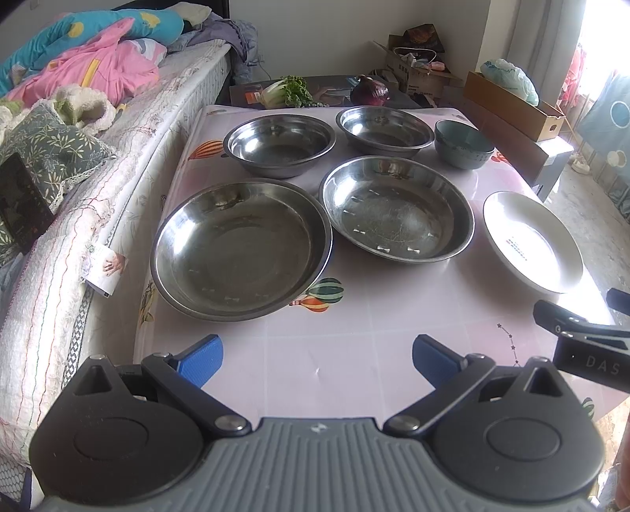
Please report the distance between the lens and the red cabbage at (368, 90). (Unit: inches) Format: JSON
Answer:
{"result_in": 25.4}
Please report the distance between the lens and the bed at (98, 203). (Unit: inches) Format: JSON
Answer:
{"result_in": 11.9}
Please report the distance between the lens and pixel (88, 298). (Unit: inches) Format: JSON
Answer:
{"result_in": 12.0}
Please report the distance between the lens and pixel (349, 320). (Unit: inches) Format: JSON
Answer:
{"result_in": 11.3}
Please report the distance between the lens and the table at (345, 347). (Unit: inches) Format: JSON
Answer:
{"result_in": 10.6}
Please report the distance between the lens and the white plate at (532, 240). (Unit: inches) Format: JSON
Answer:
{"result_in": 13.8}
